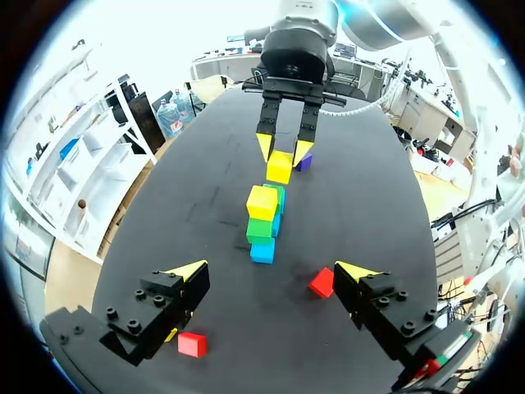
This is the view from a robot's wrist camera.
Question: How wide is the yellow cube near (261, 204) where the fingers would close on it? A rough figure will do.
Answer: approx. 0.03 metres

Question: ok so the red cube near (321, 285) and the purple cube near (305, 163), which one is further away from the camera in this shot
Answer: the purple cube

